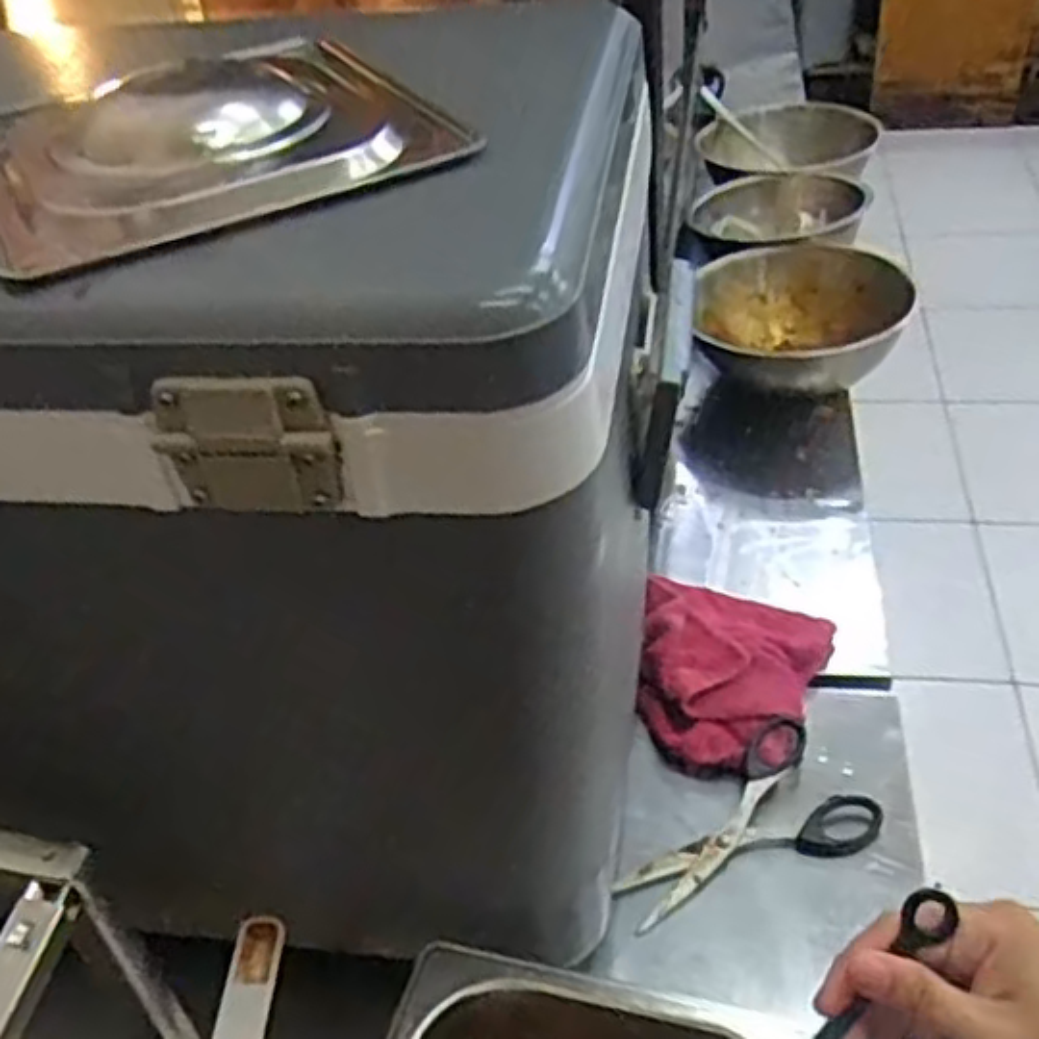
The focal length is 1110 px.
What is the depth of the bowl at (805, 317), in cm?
97.0
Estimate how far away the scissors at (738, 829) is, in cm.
61.6
